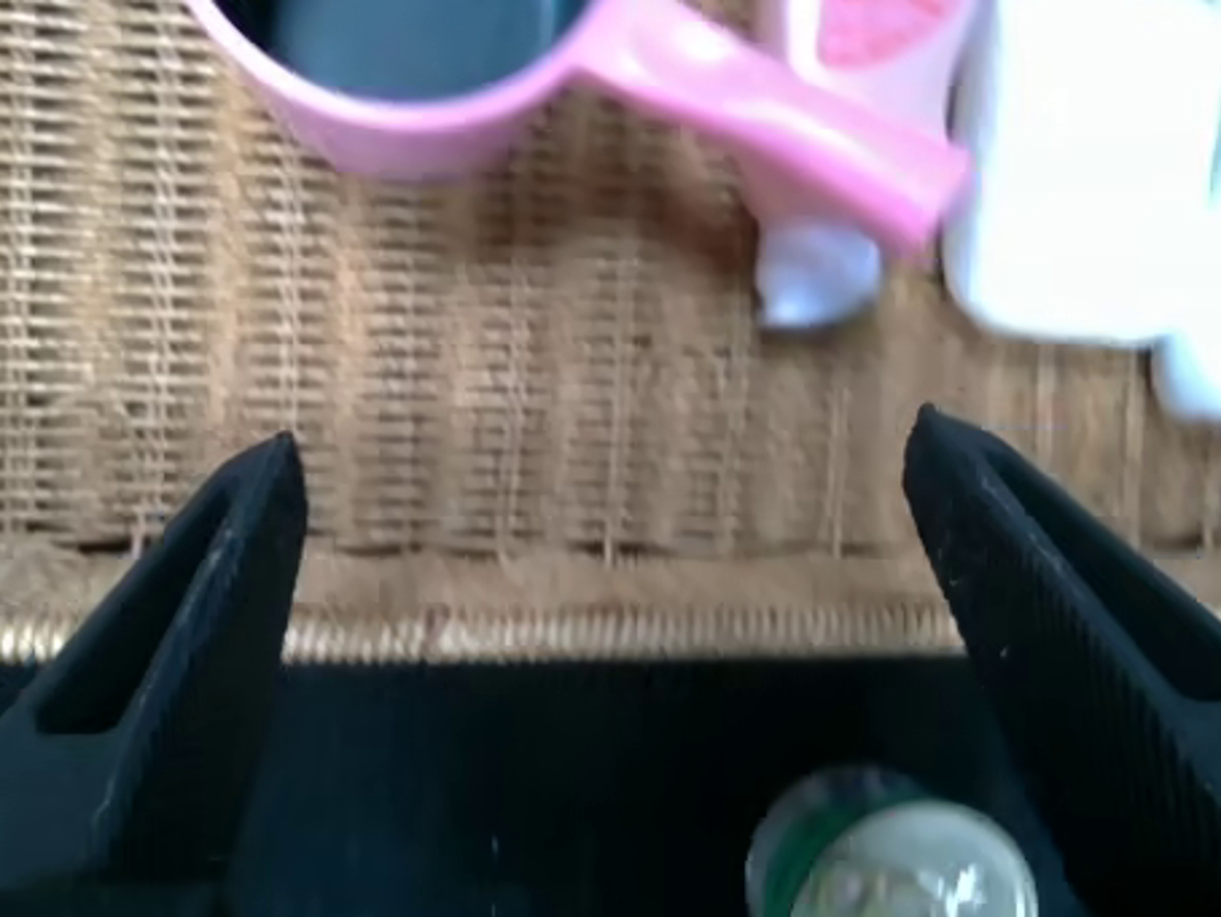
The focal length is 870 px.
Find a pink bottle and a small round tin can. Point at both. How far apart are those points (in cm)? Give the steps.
Pink bottle: pixel (878, 49), depth ≈ 19.5 cm
Small round tin can: pixel (883, 864), depth ≈ 21.2 cm
Difference in the image plane ≈ 19.2 cm
Depth difference = 21.2 - 19.5 = 1.7 cm
Distance = sqrt(difference in the image plane^2 + depth difference^2) = sqrt(19.2^2 + 1.7^2) = 19.3 cm
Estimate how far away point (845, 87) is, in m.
0.20
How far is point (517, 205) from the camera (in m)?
0.22
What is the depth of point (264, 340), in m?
0.21
